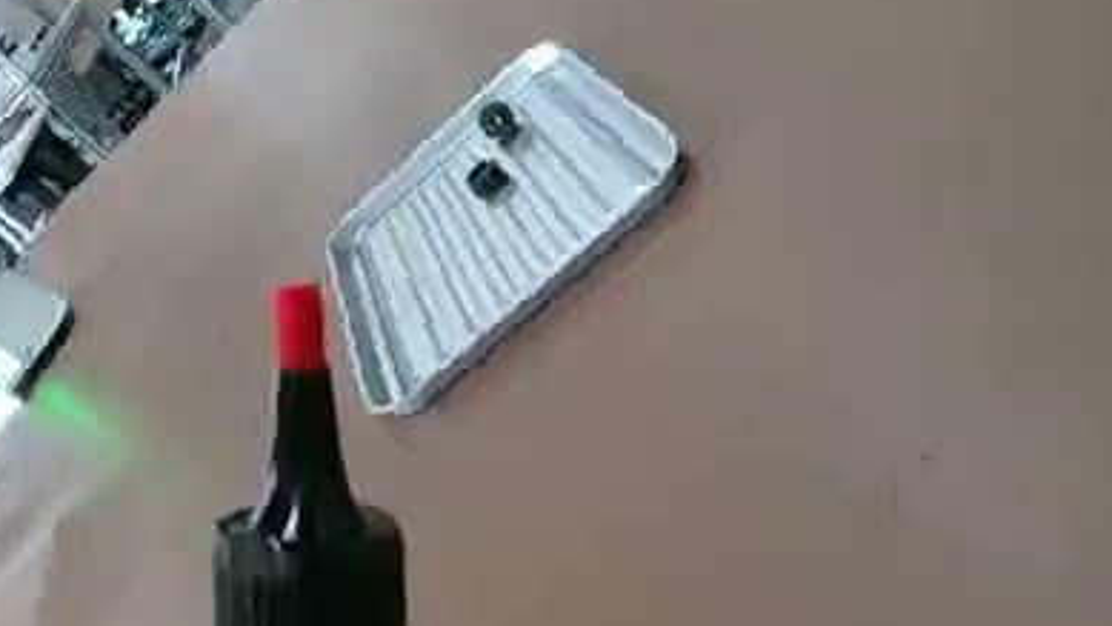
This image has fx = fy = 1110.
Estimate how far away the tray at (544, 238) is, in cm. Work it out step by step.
Physical span ≈ 20.0 cm
Opposite edges: (346, 345), (624, 98)
Span in pixels = √((624 − 346)² + (345 − 98)²) = 372 px
Depth = focal length × physical span / span in pixels = 1110 × 20.0 / 372 = 59.7 cm
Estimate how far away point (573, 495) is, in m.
0.43
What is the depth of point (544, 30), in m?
0.76
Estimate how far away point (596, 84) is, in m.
0.61
